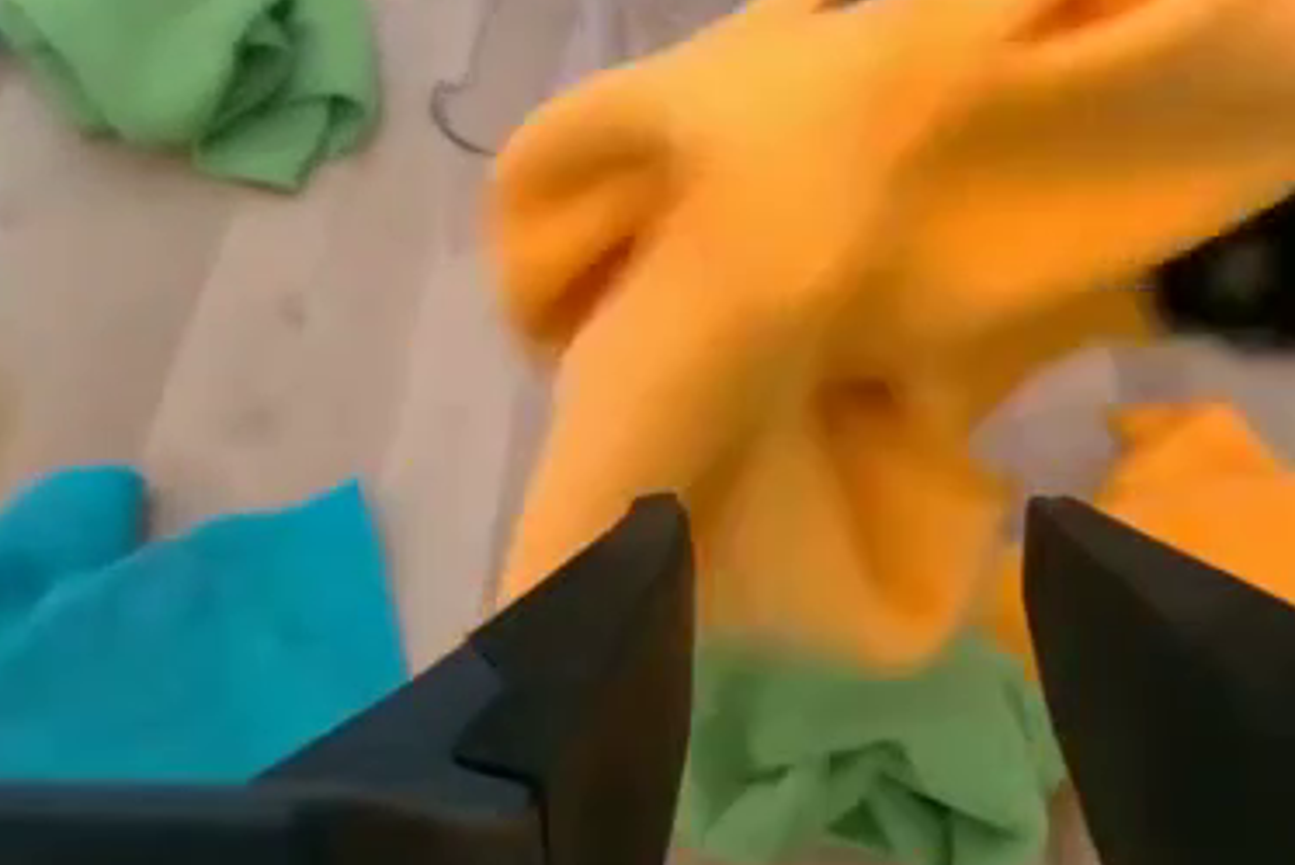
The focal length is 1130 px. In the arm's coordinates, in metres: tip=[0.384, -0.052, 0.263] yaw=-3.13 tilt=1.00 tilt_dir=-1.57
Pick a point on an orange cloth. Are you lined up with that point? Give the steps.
Orange cloth: at (1137, 88)
Going straight down, the gripper lands: below the image
Gap right in the image ≈ 0.043 m
Gap up in the image ≈ 0.076 m
Image right, in the arm's axes = (cos(yaw), sin(yaw)) = (cos(-3.13), sin(-3.13)) = (-1.000, -0.012)
Image up, in the arm's axes = (-sin(yaw), cos(yaw)) = (0.012, -1.000)
Move = gap right · image right + gap up · image up = 0.043 · (-1.000, -0.012) + 0.076 · (0.012, -1.000) = (-0.042, -0.077) m
Target = tip + move = (0.384, -0.052) + (-0.042, -0.077) = (0.342, -0.129) m
Distance to move = √((-0.042)² + (-0.077)²) = 0.088 m
Lined up (within 0.02 m)? 0.088 ≥ 0.02, so no
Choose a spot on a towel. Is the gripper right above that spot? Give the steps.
Towel: at (116, 658)
Going straight down, the gripper lands: below the image
Gap right in the image ≈ -0.198 m
Gap up in the image ≈ 0.082 m
Image right, in the arm's axes = (cos(yaw), sin(yaw)) = (cos(-3.13), sin(-3.13)) = (-1.000, -0.012)
Image up, in the arm's axes = (-sin(yaw), cos(yaw)) = (0.012, -1.000)
Move = gap right · image right + gap up · image up = -0.198 · (-1.000, -0.012) + 0.082 · (0.012, -1.000) = (0.199, -0.080) m
Target = tip + move = (0.384, -0.052) + (0.199, -0.080) = (0.583, -0.132) m
Distance to move = √(0.199² + (-0.080)²) = 0.214 m
Lined up (within 0.02 m)? 0.214 ≥ 0.02, so no
